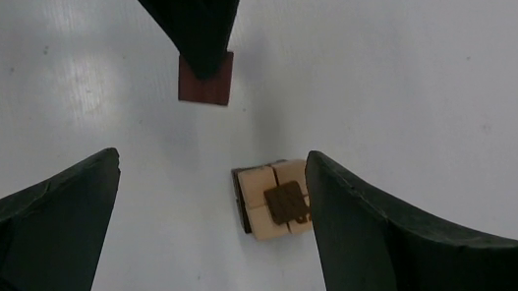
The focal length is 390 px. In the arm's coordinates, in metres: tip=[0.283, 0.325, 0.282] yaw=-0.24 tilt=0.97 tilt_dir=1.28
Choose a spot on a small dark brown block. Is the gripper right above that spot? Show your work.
Small dark brown block: at (209, 91)
Spot straight below the gripper: (201, 149)
Gap right in the image ≈ 0.002 m
Gap up in the image ≈ 0.035 m
Image right, in the arm's axes = (cos(yaw), sin(yaw)) = (cos(-0.24), sin(-0.24)) = (0.971, -0.238)
Image up, in the arm's axes = (-sin(yaw), cos(yaw)) = (0.238, 0.971)
Move = gap right × image right + gap up × image up = 0.002 × (0.971, -0.238) + 0.035 × (0.238, 0.971) = (0.010, 0.034) m
New position = tip + move = (0.283, 0.325) + (0.010, 0.034) = (0.293, 0.359) m
Distance to move = √(0.010² + 0.034²) = 0.035 m
Lined up (within 0.02 m)? 0.035 ≥ 0.02, so no
